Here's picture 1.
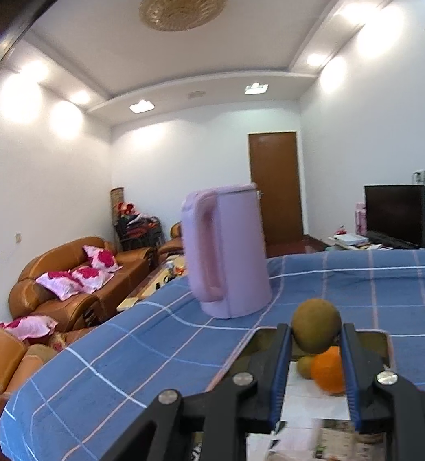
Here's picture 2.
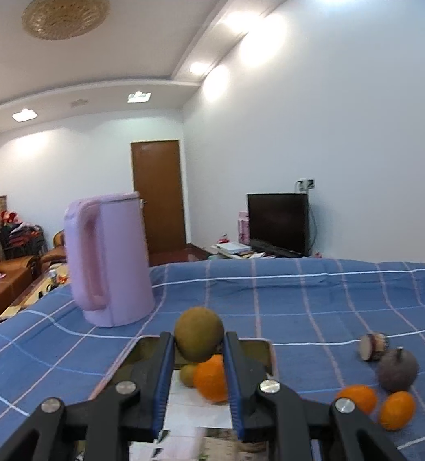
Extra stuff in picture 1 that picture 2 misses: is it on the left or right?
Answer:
left
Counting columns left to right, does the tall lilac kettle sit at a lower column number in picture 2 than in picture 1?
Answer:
yes
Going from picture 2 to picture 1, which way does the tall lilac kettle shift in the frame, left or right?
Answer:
right
